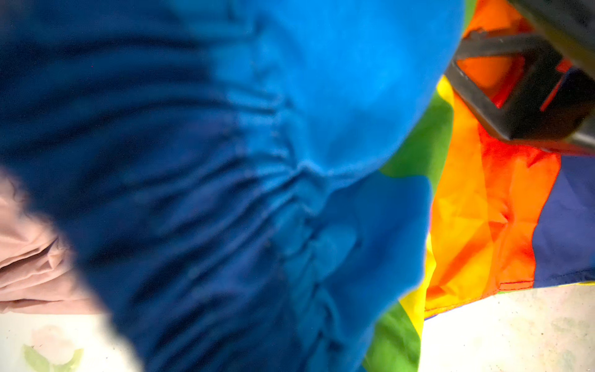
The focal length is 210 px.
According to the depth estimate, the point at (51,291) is 19.3 centimetres from the camera.
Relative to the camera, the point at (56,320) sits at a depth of 20.8 centimetres.
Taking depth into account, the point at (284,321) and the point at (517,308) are 31.9 centimetres apart.
